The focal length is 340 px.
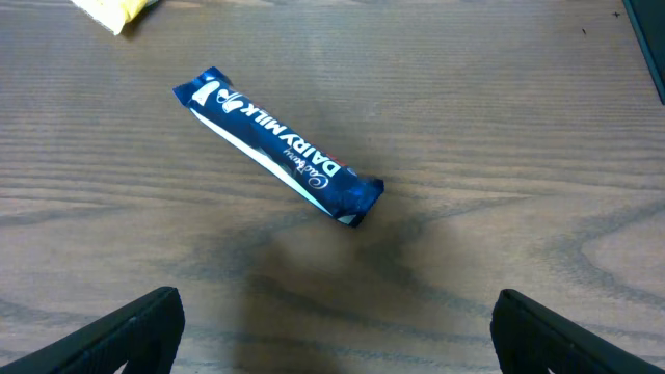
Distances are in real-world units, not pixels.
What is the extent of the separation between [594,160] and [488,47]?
0.374ft

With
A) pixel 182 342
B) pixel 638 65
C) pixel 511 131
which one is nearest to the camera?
pixel 182 342

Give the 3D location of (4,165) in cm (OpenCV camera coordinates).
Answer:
(-21.8, -1.5, 22.1)

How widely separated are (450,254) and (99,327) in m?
0.174

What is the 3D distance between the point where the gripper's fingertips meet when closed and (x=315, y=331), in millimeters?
97

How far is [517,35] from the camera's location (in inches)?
10.61

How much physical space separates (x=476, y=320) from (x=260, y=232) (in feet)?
0.433

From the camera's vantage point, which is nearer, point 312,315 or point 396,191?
point 312,315

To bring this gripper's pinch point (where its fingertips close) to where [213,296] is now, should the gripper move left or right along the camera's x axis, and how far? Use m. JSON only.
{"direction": "left", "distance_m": 0.067}

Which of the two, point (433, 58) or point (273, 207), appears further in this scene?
point (433, 58)

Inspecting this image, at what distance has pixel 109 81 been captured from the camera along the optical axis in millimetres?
249

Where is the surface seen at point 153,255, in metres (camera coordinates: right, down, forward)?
(-0.107, 0.040, 0.197)

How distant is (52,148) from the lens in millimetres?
226

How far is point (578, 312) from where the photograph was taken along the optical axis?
18.5cm

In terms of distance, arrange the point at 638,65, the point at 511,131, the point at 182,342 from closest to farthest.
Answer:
the point at 182,342
the point at 511,131
the point at 638,65

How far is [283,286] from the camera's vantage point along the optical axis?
0.190m

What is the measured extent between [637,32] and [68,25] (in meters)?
0.463

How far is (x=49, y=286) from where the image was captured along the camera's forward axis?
0.623 feet

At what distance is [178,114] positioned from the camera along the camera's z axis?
0.777ft

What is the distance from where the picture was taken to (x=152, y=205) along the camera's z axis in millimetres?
210

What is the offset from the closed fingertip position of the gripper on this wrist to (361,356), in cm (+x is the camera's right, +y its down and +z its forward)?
(1.5, 5.5, 8.1)

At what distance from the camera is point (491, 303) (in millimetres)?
187

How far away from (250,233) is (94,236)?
9.5cm

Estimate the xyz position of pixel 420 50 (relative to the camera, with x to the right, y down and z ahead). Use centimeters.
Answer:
(6.7, -10.7, 26.2)

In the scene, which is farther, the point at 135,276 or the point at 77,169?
the point at 77,169

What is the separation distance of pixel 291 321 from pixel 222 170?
104 millimetres

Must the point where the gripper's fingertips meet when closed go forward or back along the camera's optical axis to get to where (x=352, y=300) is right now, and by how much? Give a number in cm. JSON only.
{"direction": "forward", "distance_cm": 9.2}
